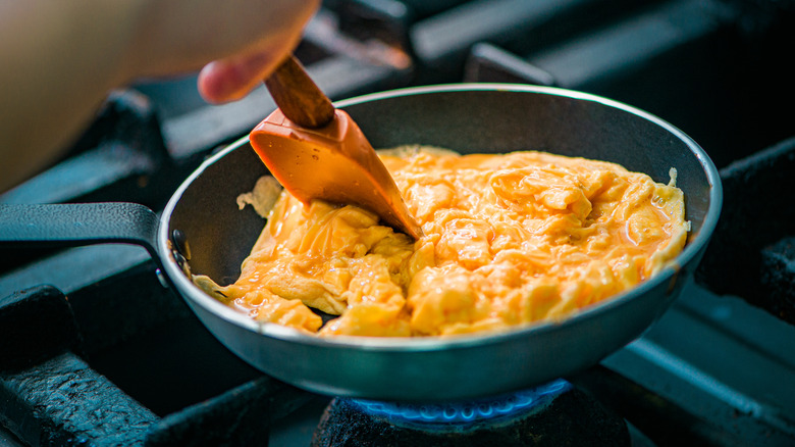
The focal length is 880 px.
What's the wooden spatula handle at (299, 95)'s width? (Unit: cm) Just the number.
1.5
Let me know the depth of the spatula at (323, 150). (Unit: cm) Just the number.
30.3
wondering how long the scrambled egg is
(Unit: cm) Just the number.
17.6
